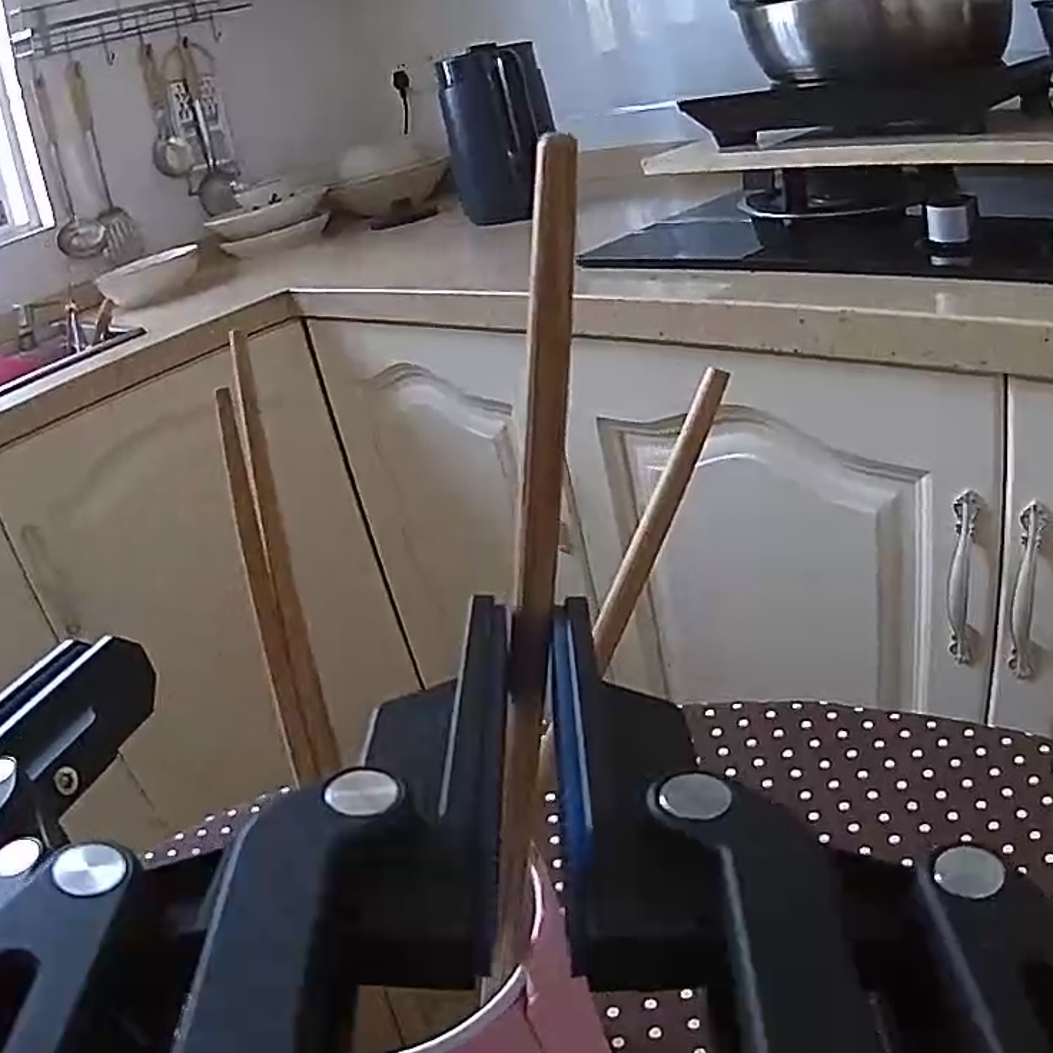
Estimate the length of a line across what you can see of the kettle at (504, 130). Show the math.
Physical span ≈ 13.9 cm
Endpoints: (448, 142), (553, 121)
Apparent span = √((553 − 448)² + (142 − 121)²) = 107 px
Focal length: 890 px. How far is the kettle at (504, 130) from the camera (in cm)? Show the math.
Distance from the camera = focal length × physical span / apparent span = 890 × 13.9 / 107 = 115.6 cm
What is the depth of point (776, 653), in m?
0.72
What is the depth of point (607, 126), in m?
1.38
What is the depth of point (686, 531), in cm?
74.6
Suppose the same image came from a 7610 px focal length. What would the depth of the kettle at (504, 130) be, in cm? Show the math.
Distance from the camera = focal length × physical span / apparent span = 7610 × 13.9 / 107 = 988.6 cm
